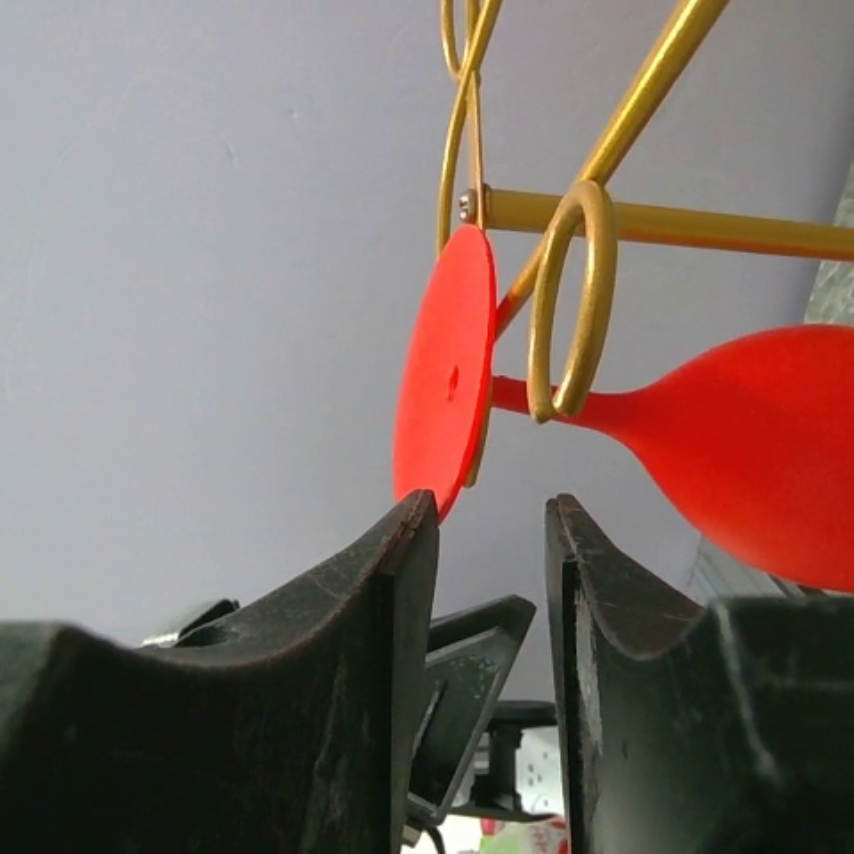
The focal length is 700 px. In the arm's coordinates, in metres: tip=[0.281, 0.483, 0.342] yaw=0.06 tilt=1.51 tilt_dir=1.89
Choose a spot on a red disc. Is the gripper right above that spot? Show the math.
Red disc: at (443, 399)
Going straight down, the gripper lands at: (807, 523)
Error right in the picture: about -0.001 m
Error up in the picture: about 0.023 m
Picture right, in the arm's axes = (cos(yaw), sin(yaw)) = (cos(0.06), sin(0.06)) = (0.998, 0.060)
Picture up, in the arm's axes = (-sin(yaw), cos(yaw)) = (-0.060, 0.998)
Move = error right * picture right + error up * picture up = -0.001 * (0.998, 0.060) + 0.023 * (-0.060, 0.998) = (-0.002, 0.023) m
Goal = tip + move = (0.281, 0.483) + (-0.002, 0.023) = (0.279, 0.506) m
Length of the move = sqrt((-0.002)^2 + 0.023^2) = 0.023 m
Lined up (within 0.02 m)? 0.023 >= 0.02, so no
